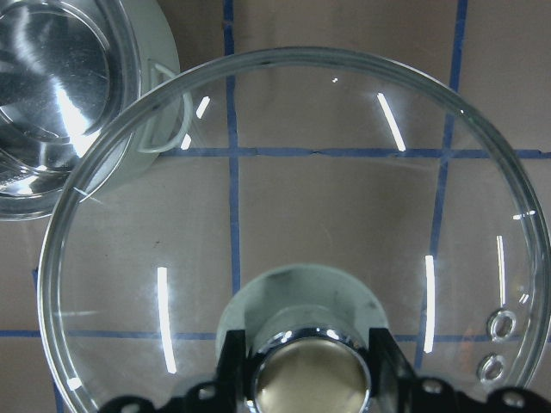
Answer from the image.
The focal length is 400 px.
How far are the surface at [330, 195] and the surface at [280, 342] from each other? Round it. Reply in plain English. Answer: Close to 13 inches.
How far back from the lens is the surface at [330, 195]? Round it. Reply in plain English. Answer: 18 inches, roughly.
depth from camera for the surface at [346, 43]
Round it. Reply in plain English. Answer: Its depth is about 16 inches.
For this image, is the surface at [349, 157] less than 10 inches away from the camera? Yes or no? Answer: no
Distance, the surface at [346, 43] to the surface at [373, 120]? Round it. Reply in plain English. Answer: Straight line: 3 inches.
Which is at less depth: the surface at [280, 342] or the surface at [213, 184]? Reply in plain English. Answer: The surface at [280, 342] is nearer.
